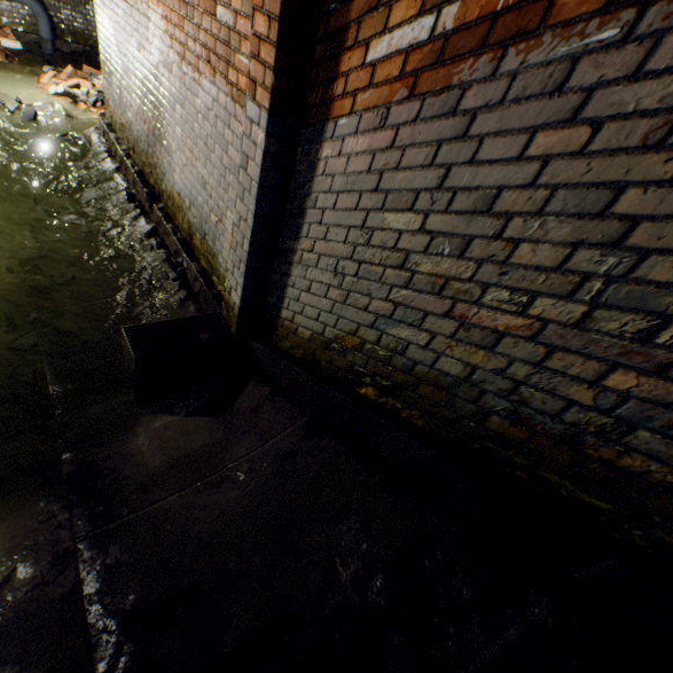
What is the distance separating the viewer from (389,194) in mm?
1671

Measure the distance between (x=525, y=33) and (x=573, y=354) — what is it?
0.98m

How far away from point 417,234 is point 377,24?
0.84 metres

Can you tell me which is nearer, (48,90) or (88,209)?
(88,209)

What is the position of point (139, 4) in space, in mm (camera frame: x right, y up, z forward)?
(-1909, 3199, 3594)

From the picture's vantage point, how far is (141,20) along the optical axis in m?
3.65

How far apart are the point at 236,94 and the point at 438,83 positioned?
1687mm

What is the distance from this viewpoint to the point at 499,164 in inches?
50.4

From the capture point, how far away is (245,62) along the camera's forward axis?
2325mm

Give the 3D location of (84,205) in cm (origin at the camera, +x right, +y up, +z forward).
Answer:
(-326, 168, 469)

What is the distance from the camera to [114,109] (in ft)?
17.4

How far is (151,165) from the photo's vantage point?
4.41m

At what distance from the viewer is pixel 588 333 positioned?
117 cm

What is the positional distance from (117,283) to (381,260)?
10.7 feet

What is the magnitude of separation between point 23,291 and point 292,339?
311 centimetres

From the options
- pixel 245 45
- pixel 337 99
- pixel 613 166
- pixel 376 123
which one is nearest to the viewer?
pixel 613 166

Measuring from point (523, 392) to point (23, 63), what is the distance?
10331 millimetres

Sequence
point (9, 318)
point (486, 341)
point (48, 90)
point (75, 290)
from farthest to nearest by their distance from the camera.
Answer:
point (48, 90), point (75, 290), point (9, 318), point (486, 341)

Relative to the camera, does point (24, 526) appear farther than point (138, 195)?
No

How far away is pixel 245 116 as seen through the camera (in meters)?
2.06

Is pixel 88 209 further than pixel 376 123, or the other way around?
pixel 88 209

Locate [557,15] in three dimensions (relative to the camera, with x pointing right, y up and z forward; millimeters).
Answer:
(613, 889, 1074)

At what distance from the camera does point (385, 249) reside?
1.75 meters
